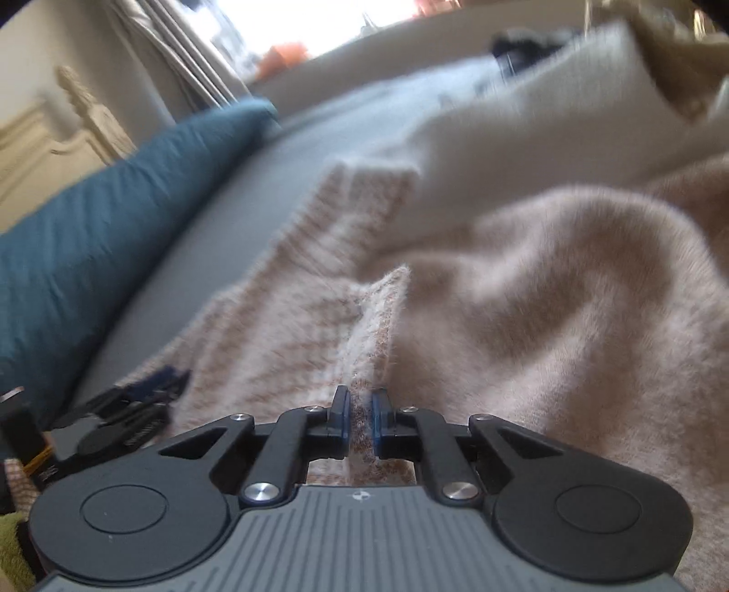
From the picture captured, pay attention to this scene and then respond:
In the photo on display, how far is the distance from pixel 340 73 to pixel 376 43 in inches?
8.12

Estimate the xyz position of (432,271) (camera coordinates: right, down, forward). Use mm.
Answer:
(37, -23, 181)

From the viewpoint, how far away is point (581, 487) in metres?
0.05

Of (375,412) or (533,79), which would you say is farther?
(533,79)

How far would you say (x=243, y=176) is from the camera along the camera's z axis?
64.3cm

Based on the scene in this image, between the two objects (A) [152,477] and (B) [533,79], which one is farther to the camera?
(B) [533,79]

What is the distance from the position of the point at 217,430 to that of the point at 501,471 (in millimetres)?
71

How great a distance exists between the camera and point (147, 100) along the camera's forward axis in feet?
3.53

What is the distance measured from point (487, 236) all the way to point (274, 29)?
6.982 ft

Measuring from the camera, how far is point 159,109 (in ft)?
3.68

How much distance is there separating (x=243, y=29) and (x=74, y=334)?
2.02 metres

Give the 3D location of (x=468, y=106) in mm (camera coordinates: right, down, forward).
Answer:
(78, -153, 211)

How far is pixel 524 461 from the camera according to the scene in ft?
0.21

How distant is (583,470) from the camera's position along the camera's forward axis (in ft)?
0.19

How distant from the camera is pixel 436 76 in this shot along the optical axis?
1.922 ft

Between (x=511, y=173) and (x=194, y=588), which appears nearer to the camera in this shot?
(x=194, y=588)

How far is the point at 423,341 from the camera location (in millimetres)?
160

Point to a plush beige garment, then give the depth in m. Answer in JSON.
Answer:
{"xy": [569, 283], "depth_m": 0.142}
